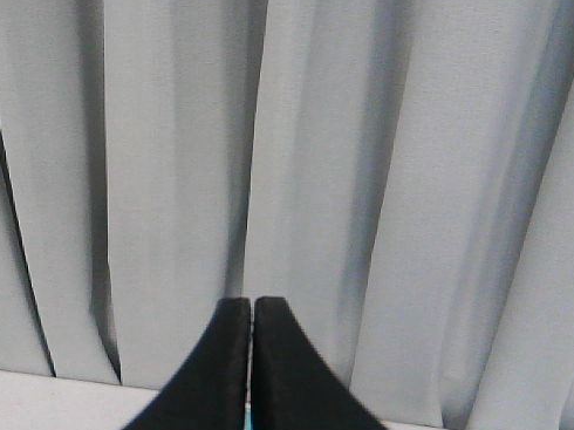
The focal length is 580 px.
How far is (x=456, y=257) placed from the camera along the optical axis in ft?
1.64

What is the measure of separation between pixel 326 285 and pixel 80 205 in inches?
9.51

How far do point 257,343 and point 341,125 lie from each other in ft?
1.28

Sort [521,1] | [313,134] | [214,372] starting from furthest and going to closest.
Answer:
[313,134]
[521,1]
[214,372]

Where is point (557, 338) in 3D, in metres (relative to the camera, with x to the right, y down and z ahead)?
(0.237, 0.108, 0.533)

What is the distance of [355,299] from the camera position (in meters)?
0.57

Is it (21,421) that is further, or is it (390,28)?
(21,421)

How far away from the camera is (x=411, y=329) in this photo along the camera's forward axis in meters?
0.55

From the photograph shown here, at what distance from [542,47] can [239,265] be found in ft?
1.03

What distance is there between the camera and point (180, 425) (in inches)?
2.65

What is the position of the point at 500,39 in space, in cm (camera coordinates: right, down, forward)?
(15.1, -12.5, 41.9)

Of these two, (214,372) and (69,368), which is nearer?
(214,372)

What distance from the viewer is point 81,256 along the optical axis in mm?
543

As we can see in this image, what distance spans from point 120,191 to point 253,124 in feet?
0.43

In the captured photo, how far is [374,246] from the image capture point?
0.52 metres

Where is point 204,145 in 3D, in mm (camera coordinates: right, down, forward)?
(-70, -58, 482)

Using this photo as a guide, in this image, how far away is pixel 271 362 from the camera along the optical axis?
86mm

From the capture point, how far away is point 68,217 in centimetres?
51.9

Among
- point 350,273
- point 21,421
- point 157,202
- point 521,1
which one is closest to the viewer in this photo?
point 521,1

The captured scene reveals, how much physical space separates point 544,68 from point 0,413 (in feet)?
1.99

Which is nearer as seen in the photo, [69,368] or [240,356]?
[240,356]

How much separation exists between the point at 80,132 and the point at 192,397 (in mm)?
459

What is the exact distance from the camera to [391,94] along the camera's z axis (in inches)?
18.37
